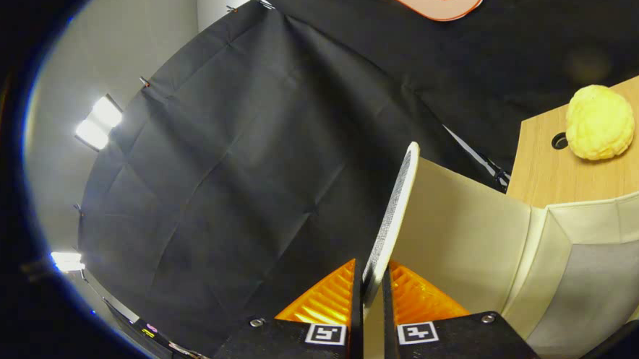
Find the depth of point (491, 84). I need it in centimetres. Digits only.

56.9

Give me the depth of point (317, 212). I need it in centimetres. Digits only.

78.4

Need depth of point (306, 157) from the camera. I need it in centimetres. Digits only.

79.8

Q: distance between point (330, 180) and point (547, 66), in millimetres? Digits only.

811

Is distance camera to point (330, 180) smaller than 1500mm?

Yep.

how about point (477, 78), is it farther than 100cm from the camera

Nope.

